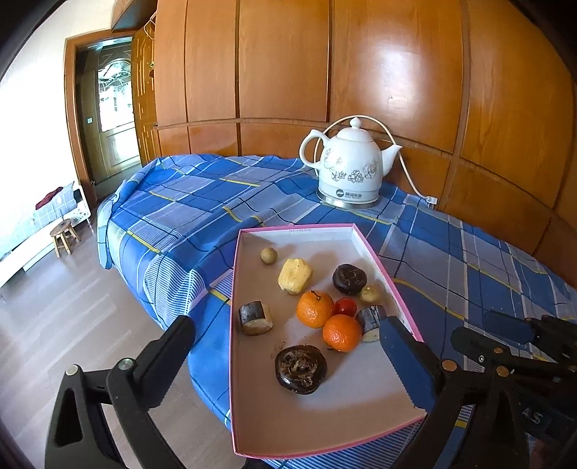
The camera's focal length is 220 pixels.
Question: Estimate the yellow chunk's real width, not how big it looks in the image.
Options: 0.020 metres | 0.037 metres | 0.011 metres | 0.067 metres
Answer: 0.037 metres

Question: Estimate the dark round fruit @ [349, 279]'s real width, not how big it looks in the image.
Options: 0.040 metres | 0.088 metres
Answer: 0.040 metres

